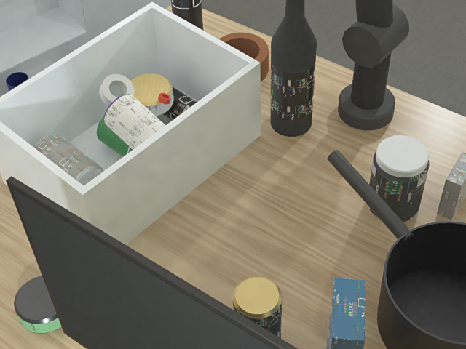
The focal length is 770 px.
1. Tell me the distance from the camera to the jar at pixel 400,174. Answer in cm. Format: JSON
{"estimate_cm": 116.7}
2. Which one is closer up, point 23,239 or the can at pixel 260,302? Format: JSON
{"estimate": "can at pixel 260,302"}
3. How far apart are the jar at pixel 400,174 and the can at pixel 260,302 in real space, point to point? Answer in cm. Format: JSON
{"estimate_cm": 31.3}
4. depth from camera for point 271,105
Answer in cm. Format: JSON
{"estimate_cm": 137.0}
5. From this vantage point, how far off is point 62,196? Answer in cm. Format: JSON
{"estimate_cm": 115.8}
